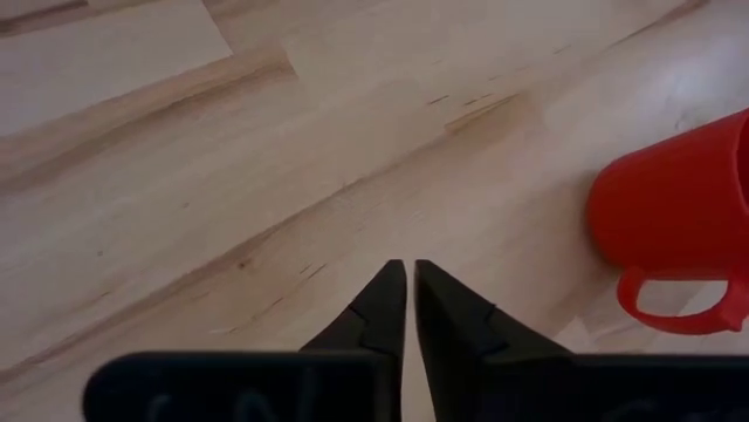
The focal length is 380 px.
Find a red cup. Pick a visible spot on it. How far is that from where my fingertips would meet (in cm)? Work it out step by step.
Where the fingertips would meet: pixel (412, 280), depth ≈ 11.0 cm
Red cup: pixel (679, 218), depth ≈ 18.7 cm
Forward = object depth - fingertip depth = 18.7 - 11.0 = 7.7 cm
Right of the fingertips ≈ 14.1 cm
Down from the fingertips ≈ -1.7 cm
Total distance = sqrt(forward^2 + right^2 + down^2) = sqrt(7.7^2 + 14.1^2 + (-1.7)^2) = 16.2 cm
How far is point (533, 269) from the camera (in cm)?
23.4
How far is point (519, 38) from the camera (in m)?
0.267
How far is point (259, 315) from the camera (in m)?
0.185
